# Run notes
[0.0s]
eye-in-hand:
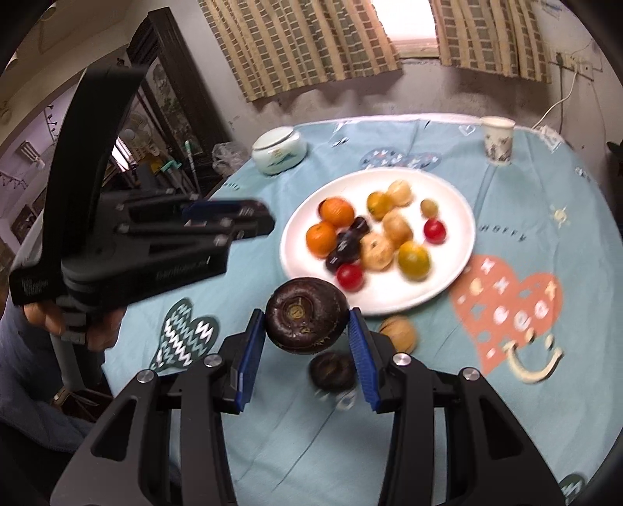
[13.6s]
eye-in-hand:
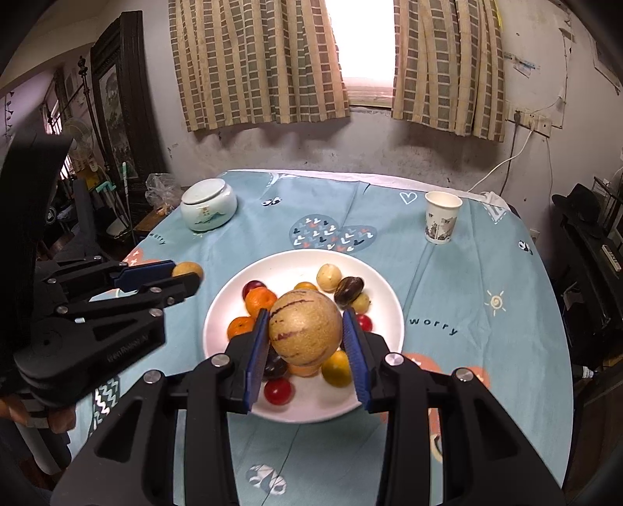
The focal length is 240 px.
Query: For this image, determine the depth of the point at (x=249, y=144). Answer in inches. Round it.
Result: 45 inches
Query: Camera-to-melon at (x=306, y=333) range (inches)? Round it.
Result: 4 inches
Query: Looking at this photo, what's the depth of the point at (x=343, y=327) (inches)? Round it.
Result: 4 inches
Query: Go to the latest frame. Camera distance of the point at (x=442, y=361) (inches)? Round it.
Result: 10 inches
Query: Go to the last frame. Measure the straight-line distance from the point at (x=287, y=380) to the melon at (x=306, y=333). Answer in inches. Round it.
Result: 7 inches
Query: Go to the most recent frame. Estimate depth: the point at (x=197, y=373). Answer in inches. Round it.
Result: 3 inches
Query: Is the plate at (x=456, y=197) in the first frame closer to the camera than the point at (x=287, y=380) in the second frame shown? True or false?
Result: false
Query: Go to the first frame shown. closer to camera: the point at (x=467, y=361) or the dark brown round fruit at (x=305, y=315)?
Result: the dark brown round fruit at (x=305, y=315)
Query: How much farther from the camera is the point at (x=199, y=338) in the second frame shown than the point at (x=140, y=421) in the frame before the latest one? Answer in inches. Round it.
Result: 10 inches
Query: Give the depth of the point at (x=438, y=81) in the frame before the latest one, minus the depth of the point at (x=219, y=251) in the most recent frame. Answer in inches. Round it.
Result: 10 inches
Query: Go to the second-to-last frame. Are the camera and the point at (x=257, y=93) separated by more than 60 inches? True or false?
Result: false
